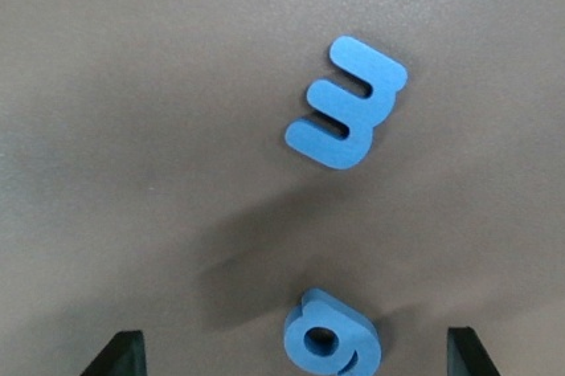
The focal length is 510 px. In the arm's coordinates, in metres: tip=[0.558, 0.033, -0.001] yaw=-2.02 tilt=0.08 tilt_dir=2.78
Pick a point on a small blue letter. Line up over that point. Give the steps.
Small blue letter: at (347, 350)
Going straight down, the gripper lands at: (297, 336)
Error right in the image: about 0.015 m
Error up in the image: about -0.004 m
Image right, in the arm's axes = (cos(yaw), sin(yaw)) = (cos(-2.02), sin(-2.02)) = (-0.434, -0.901)
Image up, in the arm's axes = (-sin(yaw), cos(yaw)) = (0.901, -0.434)
Move = error right * image right + error up * image up = 0.015 * (-0.434, -0.901) + (-0.004) * (0.901, -0.434) = (-0.010, -0.012) m
New position = tip + move = (0.558, 0.033) + (-0.010, -0.012) = (0.548, 0.021) m
Distance to move = sqrt((-0.010)^2 + (-0.012)^2) = 0.016 m
Lined up already (within 0.02 m)? 0.016 < 0.02, so yes
